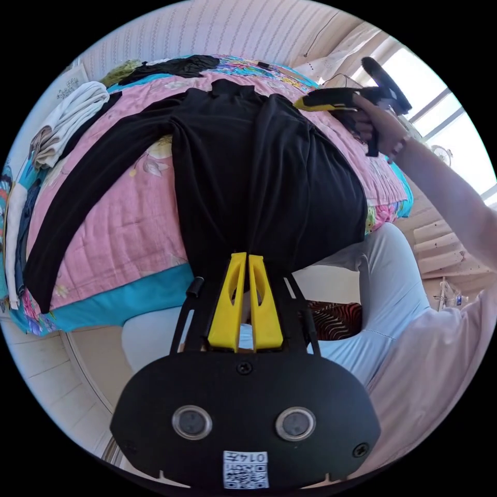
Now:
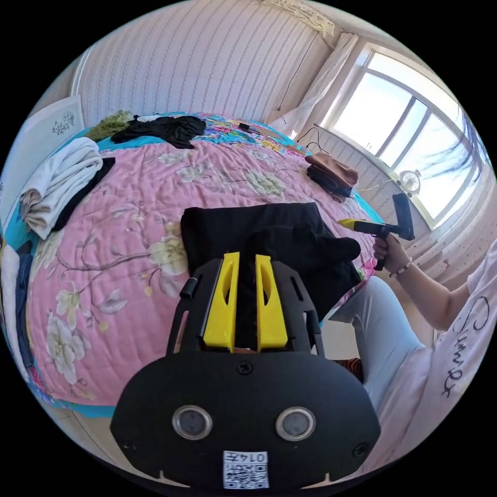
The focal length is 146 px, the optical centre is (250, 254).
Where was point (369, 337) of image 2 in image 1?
[375, 282]
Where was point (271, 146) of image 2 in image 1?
[291, 83]
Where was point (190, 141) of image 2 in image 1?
[200, 72]
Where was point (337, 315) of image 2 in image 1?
[342, 256]
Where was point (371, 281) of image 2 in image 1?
[386, 225]
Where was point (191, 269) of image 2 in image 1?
[176, 151]
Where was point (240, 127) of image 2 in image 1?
[259, 65]
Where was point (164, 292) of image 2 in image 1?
[146, 172]
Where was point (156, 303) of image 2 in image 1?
[136, 181]
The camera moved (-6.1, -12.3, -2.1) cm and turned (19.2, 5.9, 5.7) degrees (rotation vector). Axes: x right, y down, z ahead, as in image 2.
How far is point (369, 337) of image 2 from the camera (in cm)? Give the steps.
In image 1: (375, 282)
Lens distortion: too large to triangulate
Depth ≈ 34.5 cm
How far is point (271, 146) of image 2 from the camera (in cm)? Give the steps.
In image 1: (291, 83)
Lens distortion: too large to triangulate
Depth ≈ 95.3 cm
